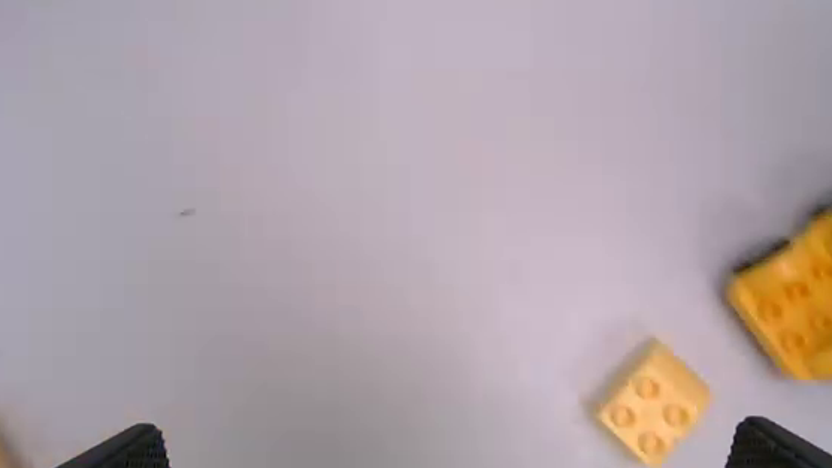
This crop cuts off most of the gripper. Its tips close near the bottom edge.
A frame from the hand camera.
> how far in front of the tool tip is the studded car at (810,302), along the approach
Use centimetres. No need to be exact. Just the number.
15
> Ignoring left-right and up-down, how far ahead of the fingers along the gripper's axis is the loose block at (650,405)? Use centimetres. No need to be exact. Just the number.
12
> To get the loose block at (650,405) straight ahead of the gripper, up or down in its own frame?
down
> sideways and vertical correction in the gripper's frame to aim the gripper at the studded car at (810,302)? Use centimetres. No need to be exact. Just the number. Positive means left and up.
-16, -6
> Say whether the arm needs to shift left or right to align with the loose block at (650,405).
right
